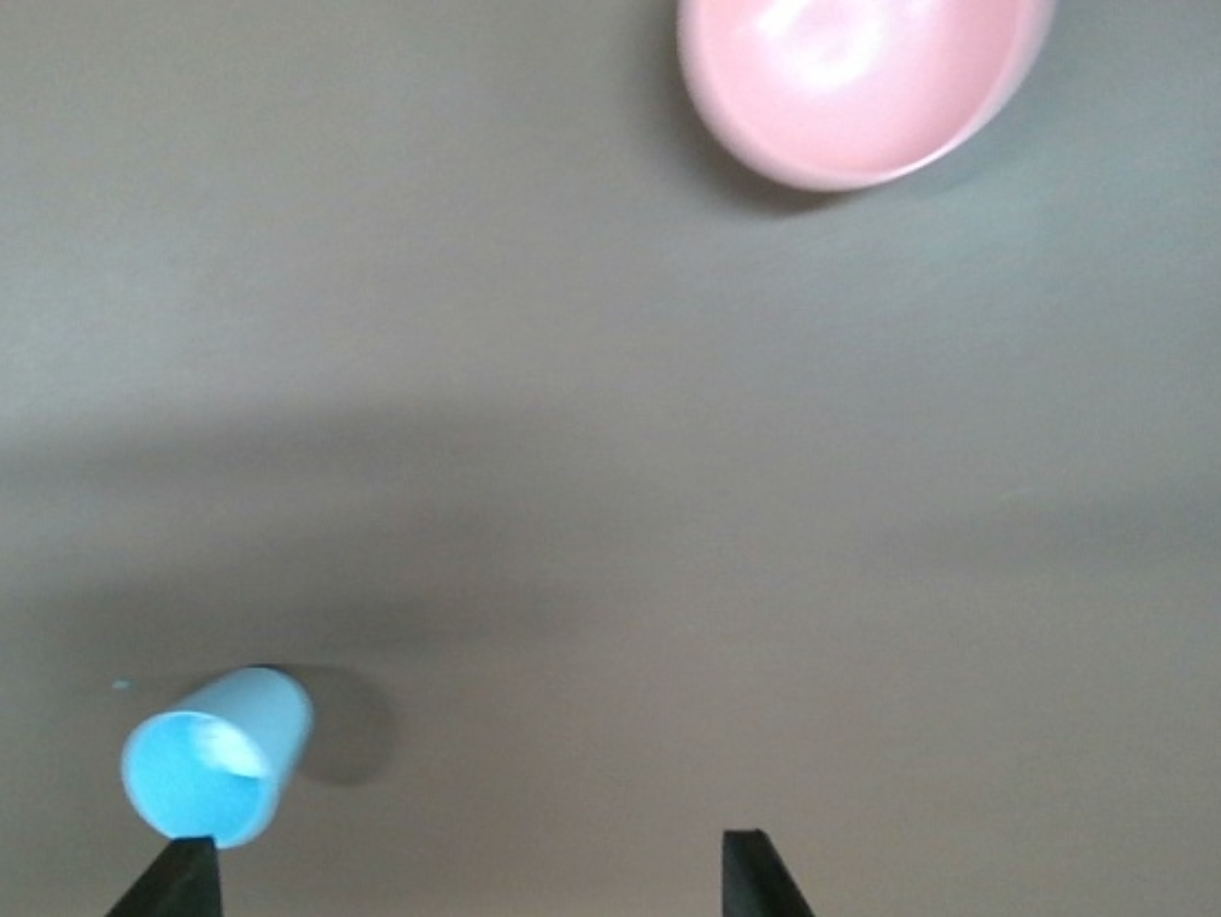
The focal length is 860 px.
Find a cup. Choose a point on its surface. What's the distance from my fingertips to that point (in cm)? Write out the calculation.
Where the fingertips would meet: pixel (475, 843), depth: about 16.4 cm
Cup: pixel (219, 757), depth: about 46.2 cm
Forward = object depth - fingertip depth = 46.2 - 16.4 = 29.8 cm
Right of the fingertips: about -15.9 cm
Down from the fingertips: about 6.3 cm
Distance = sqrt(forward^2 + right^2 + down^2) = sqrt(29.8^2 + (-15.9)^2 + 6.3^2) = 34.4 cm
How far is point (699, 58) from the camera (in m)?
0.35
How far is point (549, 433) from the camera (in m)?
0.44
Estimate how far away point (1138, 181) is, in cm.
37.9
